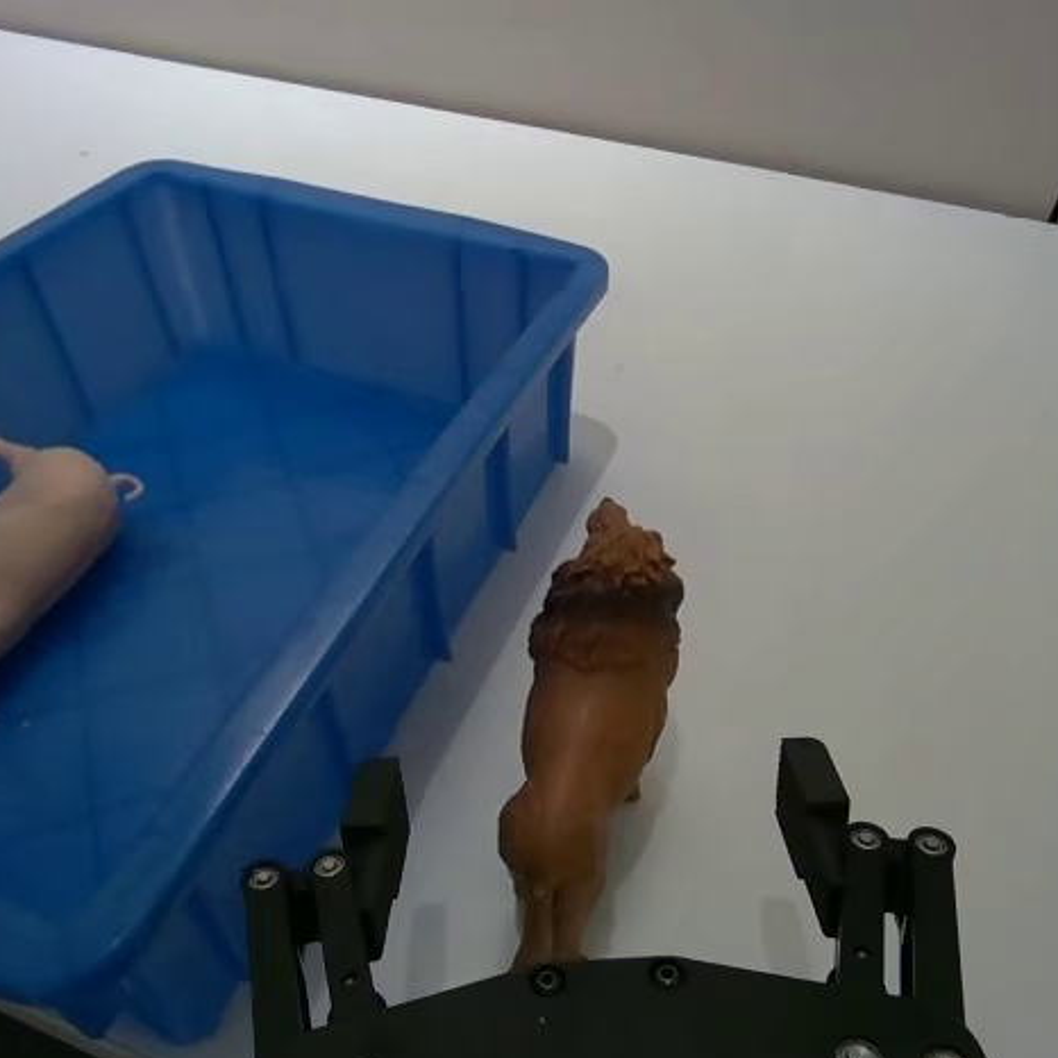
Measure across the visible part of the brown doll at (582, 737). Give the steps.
Actual span ≈ 2.9 cm
Endpoints: (523, 728), (655, 750)
Span in the image = √((655 - 523)² + (750 - 728)²) = 134 px
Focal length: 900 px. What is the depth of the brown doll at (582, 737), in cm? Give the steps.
Depth = focal length × actual span / span in the image = 900 × 2.9 / 134 = 19.5 cm
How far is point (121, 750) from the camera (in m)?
0.23
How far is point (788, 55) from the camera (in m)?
0.46
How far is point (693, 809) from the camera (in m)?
0.23
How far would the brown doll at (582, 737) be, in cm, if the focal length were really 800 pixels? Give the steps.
Depth = focal length × actual span / span in the image = 800 × 2.9 / 134 = 17.3 cm
